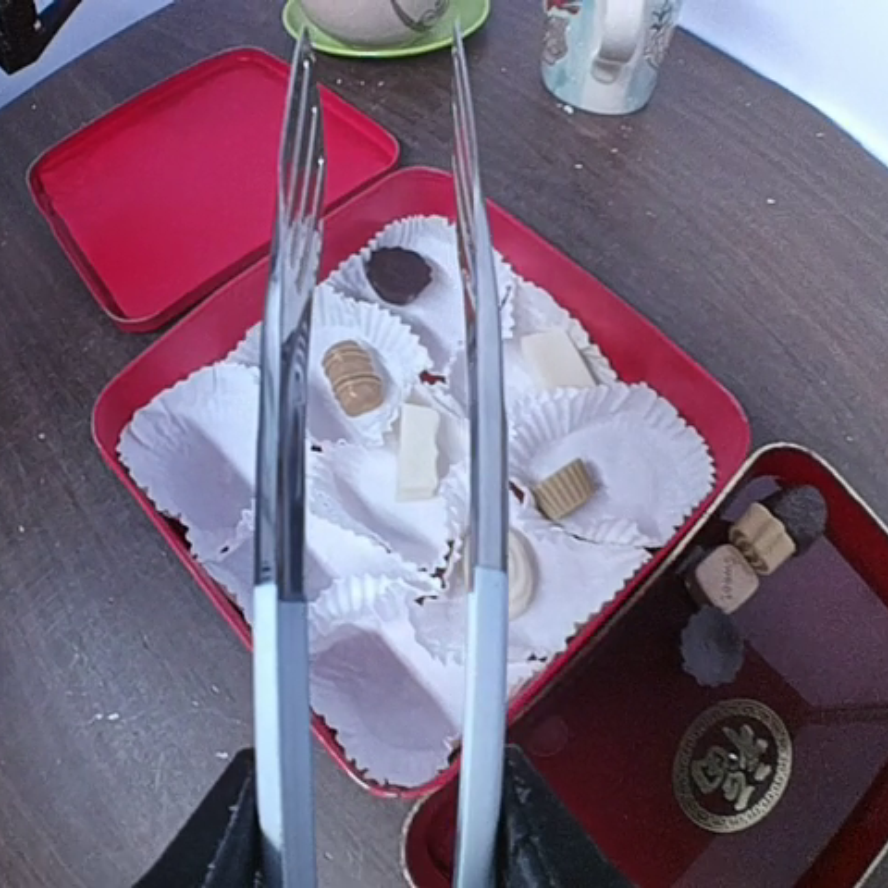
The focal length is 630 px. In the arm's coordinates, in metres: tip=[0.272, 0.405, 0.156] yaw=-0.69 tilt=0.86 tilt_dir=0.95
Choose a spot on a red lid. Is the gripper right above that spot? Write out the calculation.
Red lid: pixel (158, 195)
Spot straight below the gripper: (409, 746)
Gap right in the image: about -0.139 m
Gap up in the image: about 0.290 m
Image right, in the arm's axes = (cos(yaw), sin(yaw)) = (cos(-0.69), sin(-0.69)) = (0.771, -0.637)
Image up, in the arm's axes = (-sin(yaw), cos(yaw)) = (0.637, 0.771)
Move = gap right * image right + gap up * image up = -0.139 * (0.771, -0.637) + 0.290 * (0.637, 0.771) = (0.078, 0.312) m
New position = tip + move = (0.272, 0.405) + (0.078, 0.312) = (0.350, 0.717) m
Distance to move = sqrt(0.078^2 + 0.312^2) = 0.322 m
Lined up (within 0.02 m)? 0.322 >= 0.02, so no
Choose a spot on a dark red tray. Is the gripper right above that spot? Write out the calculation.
Dark red tray: pixel (209, 332)
Spot straight below the gripper: (409, 746)
Gap right in the image: about -0.076 m
Gap up in the image: about 0.156 m
Image right, in the arm's axes = (cos(yaw), sin(yaw)) = (cos(-0.69), sin(-0.69)) = (0.771, -0.637)
Image up, in the arm's axes = (-sin(yaw), cos(yaw)) = (0.637, 0.771)
Move = gap right * image right + gap up * image up = -0.076 * (0.771, -0.637) + 0.156 * (0.637, 0.771) = (0.041, 0.169) m
New position = tip + move = (0.272, 0.405) + (0.041, 0.169) = (0.313, 0.574) m
Distance to move = sqrt(0.041^2 + 0.169^2) = 0.174 m
Lined up (within 0.02 m)? 0.174 >= 0.02, so no
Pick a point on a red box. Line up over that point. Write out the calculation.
Red box: pixel (602, 729)
Spot straight below the gripper: (409, 746)
Gap right in the image: about 0.073 m
Gap up in the image: about -0.001 m
Image right, in the arm's axes = (cos(yaw), sin(yaw)) = (cos(-0.69), sin(-0.69)) = (0.771, -0.637)
Image up, in the arm's axes = (-sin(yaw), cos(yaw)) = (0.637, 0.771)
Move = gap right * image right + gap up * image up = 0.073 * (0.771, -0.637) + (-0.001) * (0.637, 0.771) = (0.056, -0.047) m
New position = tip + move = (0.272, 0.405) + (0.056, -0.047) = (0.328, 0.358) m
Distance to move = sqrt(0.056^2 + (-0.047)^2) = 0.073 m
Lined up already (within 0.02 m)? 0.073 >= 0.02, so no
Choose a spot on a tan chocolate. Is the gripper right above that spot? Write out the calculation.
Tan chocolate: pixel (568, 489)
Spot straight below the gripper: (409, 746)
Gap right in the image: about 0.063 m
Gap up in the image: about 0.091 m
Image right, in the arm's axes = (cos(yaw), sin(yaw)) = (cos(-0.69), sin(-0.69)) = (0.771, -0.637)
Image up, in the arm's axes = (-sin(yaw), cos(yaw)) = (0.637, 0.771)
Move = gap right * image right + gap up * image up = 0.063 * (0.771, -0.637) + 0.091 * (0.637, 0.771) = (0.107, 0.030) m
New position = tip + move = (0.272, 0.405) + (0.107, 0.030) = (0.379, 0.435) m
Distance to move = sqrt(0.107^2 + 0.030^2) = 0.111 m
Lined up (within 0.02 m)? 0.111 >= 0.02, so no
